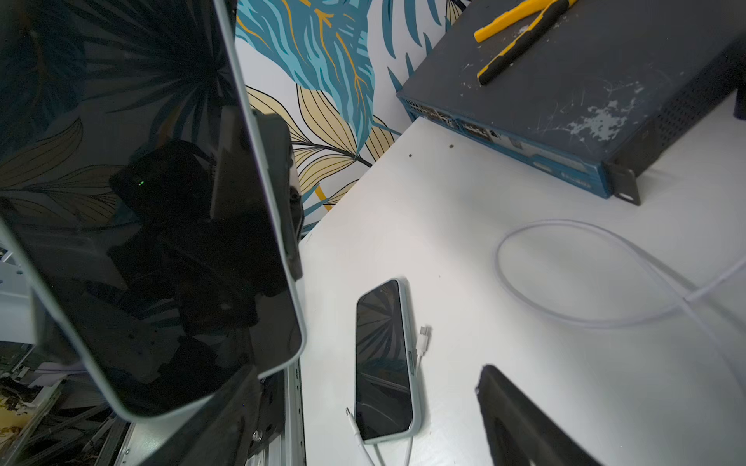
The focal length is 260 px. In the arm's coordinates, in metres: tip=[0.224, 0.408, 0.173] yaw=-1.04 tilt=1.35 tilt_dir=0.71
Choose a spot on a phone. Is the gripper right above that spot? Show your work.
Phone: at (387, 390)
Spot straight below the gripper: (512, 452)
Offset right in the picture ≈ -0.097 m
Offset up in the picture ≈ 0.052 m
Picture right, in the arm's axes = (cos(yaw), sin(yaw)) = (cos(-1.04), sin(-1.04)) = (0.506, -0.862)
Picture up, in the arm's axes = (-sin(yaw), cos(yaw)) = (0.862, 0.506)
Move = offset right × picture right + offset up × picture up = -0.097 × (0.506, -0.862) + 0.052 × (0.862, 0.506) = (-0.004, 0.110) m
Goal = tip + move = (0.224, 0.408) + (-0.004, 0.110) = (0.220, 0.518) m
Length of the move = √((-0.004)² + 0.110²) = 0.110 m
Lined up (within 0.02 m)? 0.110 ≥ 0.02, so no
